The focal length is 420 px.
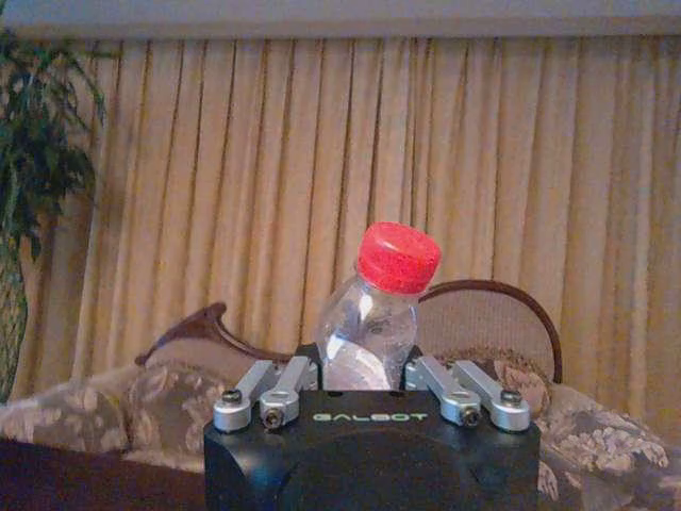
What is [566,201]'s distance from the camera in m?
2.078

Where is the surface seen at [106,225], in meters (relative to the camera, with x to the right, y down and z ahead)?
(-1.361, -0.198, 2.448)

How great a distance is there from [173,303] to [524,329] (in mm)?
1842

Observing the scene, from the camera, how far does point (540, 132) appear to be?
2.127 meters

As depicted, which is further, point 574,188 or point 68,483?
point 574,188

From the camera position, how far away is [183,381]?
58.59 inches

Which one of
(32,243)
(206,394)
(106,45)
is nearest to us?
(206,394)

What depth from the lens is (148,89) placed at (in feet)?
8.055

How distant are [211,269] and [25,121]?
42.53 inches

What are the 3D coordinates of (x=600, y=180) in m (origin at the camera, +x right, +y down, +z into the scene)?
(1.317, -0.390, 2.064)

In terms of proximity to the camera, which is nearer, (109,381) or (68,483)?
(68,483)

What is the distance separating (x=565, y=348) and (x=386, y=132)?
141.9 centimetres

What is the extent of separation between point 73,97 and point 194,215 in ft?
2.793

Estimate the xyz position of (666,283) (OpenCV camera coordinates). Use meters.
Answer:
(1.599, 0.122, 2.004)

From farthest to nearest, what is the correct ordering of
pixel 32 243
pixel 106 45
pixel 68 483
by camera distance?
pixel 106 45
pixel 32 243
pixel 68 483

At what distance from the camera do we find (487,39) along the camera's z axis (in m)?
2.199

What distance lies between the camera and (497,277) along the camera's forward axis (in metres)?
2.122

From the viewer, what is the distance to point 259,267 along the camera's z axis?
7.472ft

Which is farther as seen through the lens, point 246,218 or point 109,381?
point 246,218

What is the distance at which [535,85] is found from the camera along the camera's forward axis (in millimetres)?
2142

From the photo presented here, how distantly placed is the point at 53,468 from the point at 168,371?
3.506 ft

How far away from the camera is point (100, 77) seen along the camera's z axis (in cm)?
248.5

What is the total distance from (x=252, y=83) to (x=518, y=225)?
164.5 cm
